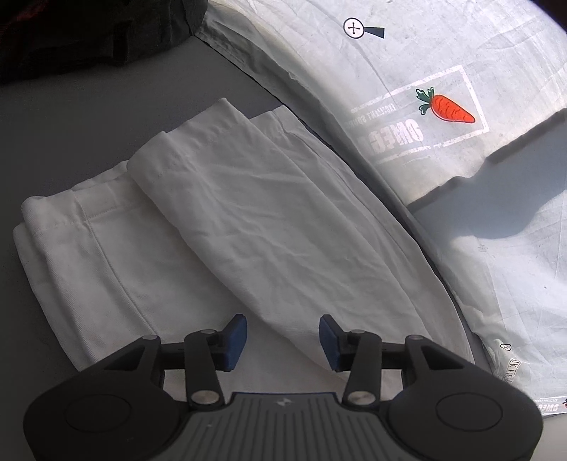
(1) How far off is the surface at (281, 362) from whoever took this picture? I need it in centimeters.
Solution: 16.1 centimetres
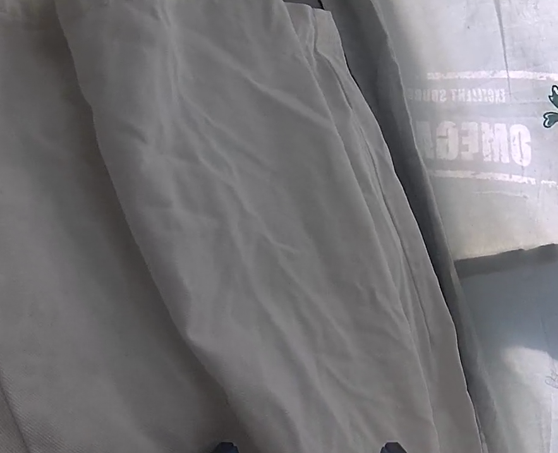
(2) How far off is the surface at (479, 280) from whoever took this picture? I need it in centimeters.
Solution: 34.1 centimetres
